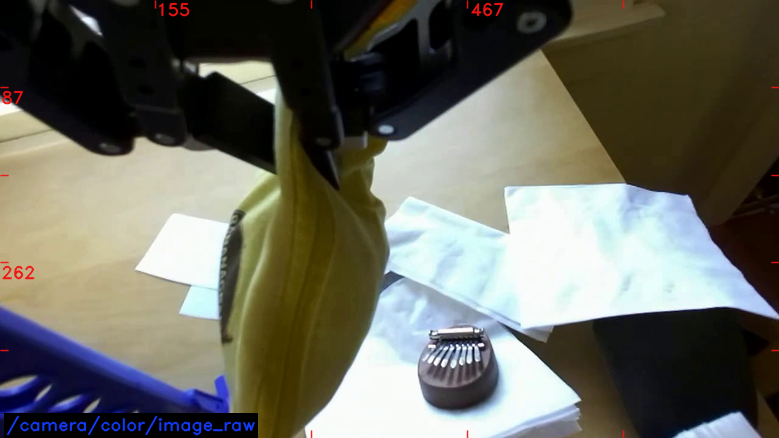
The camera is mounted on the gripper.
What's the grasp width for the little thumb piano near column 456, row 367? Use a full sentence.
The physical width of the little thumb piano near column 456, row 367 comes out to 2.0 inches.
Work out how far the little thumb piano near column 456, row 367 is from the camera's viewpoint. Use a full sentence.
From the lens, the little thumb piano near column 456, row 367 is about 11.2 inches away.
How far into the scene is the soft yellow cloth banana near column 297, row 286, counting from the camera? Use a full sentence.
In camera coordinates, the soft yellow cloth banana near column 297, row 286 has a depth of 5.3 inches.
